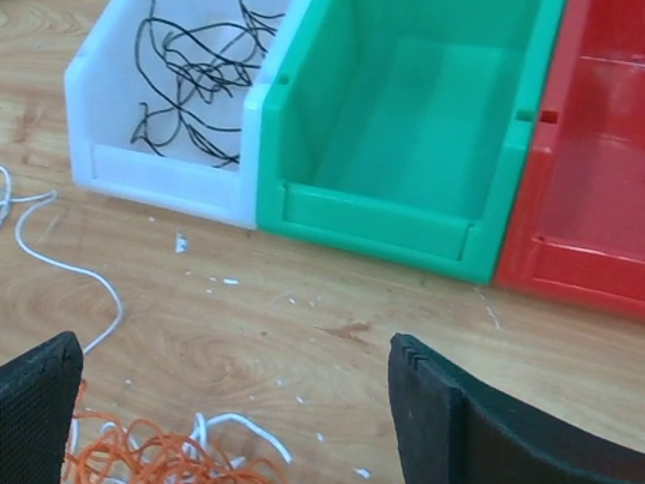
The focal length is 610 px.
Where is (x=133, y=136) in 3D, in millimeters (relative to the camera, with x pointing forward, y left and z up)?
(381, 121, 67)

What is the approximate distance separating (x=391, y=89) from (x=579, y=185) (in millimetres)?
124

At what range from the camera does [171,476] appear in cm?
27.5

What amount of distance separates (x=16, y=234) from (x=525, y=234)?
304 millimetres

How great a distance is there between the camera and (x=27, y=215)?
38.3 cm

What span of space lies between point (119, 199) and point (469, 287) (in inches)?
8.62

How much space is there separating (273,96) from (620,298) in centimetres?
18.1

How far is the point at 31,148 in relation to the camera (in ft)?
1.35

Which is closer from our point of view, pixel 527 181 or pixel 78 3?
pixel 527 181

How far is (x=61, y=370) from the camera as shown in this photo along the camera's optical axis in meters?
0.13

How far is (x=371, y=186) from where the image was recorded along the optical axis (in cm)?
35.6

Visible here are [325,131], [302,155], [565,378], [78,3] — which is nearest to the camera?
[565,378]

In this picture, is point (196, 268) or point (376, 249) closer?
point (376, 249)

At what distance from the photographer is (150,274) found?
13.78 inches

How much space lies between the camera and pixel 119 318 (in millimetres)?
337

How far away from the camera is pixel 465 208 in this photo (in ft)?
1.12

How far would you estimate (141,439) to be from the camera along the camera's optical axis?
303 millimetres

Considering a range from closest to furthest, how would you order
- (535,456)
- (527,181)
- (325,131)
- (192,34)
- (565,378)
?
(535,456) < (527,181) < (565,378) < (325,131) < (192,34)

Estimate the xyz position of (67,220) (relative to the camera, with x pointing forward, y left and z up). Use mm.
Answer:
(377, 165, 14)

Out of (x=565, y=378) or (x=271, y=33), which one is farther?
(x=271, y=33)

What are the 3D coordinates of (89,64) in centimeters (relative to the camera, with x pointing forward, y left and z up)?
(33.0, 13.0, 9.9)

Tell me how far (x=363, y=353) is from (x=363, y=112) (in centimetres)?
15.4
